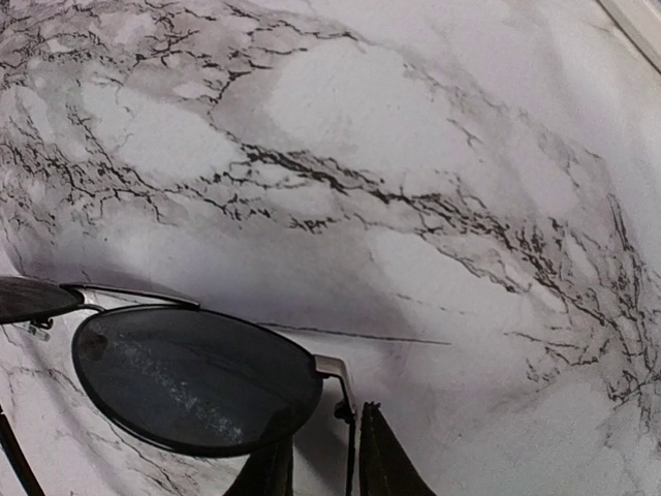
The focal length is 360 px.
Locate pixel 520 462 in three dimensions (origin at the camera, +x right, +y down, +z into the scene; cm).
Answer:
(6.7, 7.3, 9.2)

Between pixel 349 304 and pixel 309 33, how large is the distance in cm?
8.9

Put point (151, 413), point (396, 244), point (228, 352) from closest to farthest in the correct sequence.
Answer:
point (151, 413) < point (228, 352) < point (396, 244)

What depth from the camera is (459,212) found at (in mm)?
99

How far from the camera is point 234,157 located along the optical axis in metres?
0.103

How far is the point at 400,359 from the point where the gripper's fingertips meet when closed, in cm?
2.9

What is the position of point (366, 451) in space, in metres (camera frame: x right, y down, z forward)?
(0.010, 0.048, 0.074)

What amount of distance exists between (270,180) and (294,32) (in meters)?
0.053

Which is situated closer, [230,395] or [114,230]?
[230,395]

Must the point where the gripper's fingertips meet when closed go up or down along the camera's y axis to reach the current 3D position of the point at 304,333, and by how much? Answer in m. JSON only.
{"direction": "up", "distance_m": 0.027}

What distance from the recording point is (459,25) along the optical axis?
104mm

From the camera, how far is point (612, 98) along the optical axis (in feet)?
0.326

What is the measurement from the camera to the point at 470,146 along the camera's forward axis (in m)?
0.100

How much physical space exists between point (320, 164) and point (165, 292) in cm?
6.1

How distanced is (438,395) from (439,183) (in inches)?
2.47

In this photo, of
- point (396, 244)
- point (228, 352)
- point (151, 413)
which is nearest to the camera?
point (151, 413)

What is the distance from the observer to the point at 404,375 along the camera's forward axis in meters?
0.097

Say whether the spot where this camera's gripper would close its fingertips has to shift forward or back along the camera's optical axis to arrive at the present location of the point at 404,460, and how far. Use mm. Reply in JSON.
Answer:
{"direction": "back", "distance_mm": 27}

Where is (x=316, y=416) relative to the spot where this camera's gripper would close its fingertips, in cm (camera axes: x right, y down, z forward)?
(-0.3, -0.1, 0.4)

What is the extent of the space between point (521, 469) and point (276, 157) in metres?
0.132

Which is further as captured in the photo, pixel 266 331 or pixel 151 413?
pixel 266 331

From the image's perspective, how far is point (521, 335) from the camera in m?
0.096

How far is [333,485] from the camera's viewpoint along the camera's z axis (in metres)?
0.095

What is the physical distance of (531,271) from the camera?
0.097m

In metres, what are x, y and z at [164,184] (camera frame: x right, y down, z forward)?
(-0.049, -0.019, 0.104)

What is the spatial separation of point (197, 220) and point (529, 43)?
0.132 m
